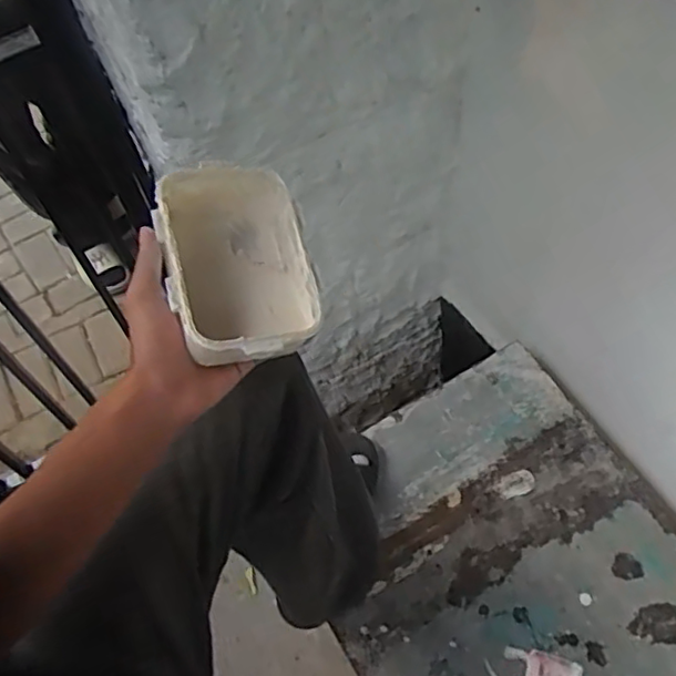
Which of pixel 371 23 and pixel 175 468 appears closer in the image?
pixel 175 468

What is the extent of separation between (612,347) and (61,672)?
83.8 cm

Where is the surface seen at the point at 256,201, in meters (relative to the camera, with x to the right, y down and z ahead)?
(-0.062, -0.104, 0.513)

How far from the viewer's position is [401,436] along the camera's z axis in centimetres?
106.1

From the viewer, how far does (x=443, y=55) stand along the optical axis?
0.910m

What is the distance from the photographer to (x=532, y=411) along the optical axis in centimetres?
107.7

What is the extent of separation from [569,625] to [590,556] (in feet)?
0.330

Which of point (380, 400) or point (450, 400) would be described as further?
point (380, 400)

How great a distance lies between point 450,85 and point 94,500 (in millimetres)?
764

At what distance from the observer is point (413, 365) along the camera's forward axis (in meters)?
1.550

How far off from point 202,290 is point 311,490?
250 mm

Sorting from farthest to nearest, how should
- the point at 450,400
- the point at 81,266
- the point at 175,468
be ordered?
the point at 81,266, the point at 450,400, the point at 175,468

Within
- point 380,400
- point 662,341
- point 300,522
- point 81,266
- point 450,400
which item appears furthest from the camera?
point 81,266

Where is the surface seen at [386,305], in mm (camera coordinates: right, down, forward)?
(95, -64, 1312)

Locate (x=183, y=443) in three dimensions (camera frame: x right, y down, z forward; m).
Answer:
(-0.123, 0.085, 0.543)

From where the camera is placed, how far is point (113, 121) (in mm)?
1645

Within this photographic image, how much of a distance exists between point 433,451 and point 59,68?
116.3cm

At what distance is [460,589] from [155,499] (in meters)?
0.561

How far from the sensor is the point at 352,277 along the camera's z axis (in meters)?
1.182

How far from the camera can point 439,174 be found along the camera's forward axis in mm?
1105

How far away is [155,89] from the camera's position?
0.744m

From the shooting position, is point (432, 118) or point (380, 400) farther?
point (380, 400)

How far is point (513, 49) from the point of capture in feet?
2.945
